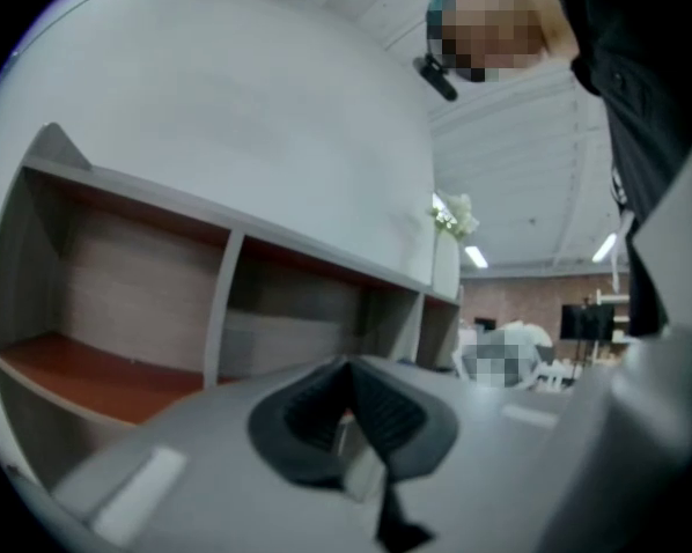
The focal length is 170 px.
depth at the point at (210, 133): 20.5 centimeters
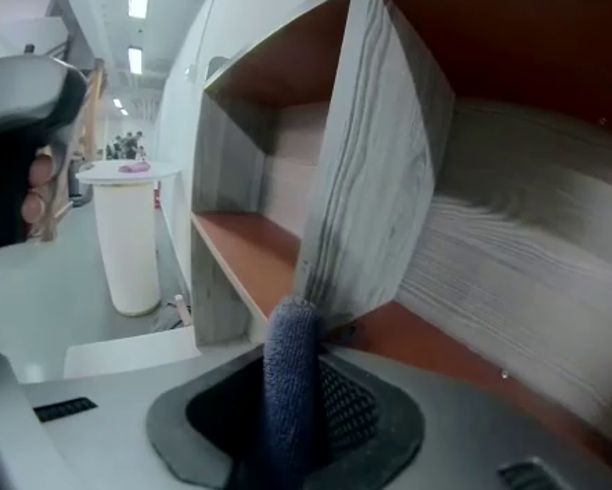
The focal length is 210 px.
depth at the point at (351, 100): 7.5 centimeters
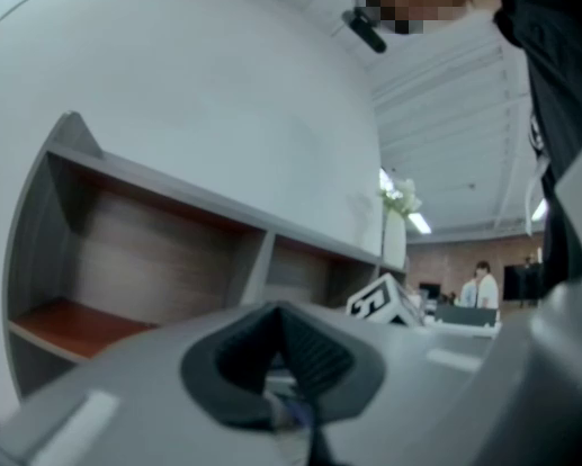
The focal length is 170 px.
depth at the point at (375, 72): 105.4 centimeters
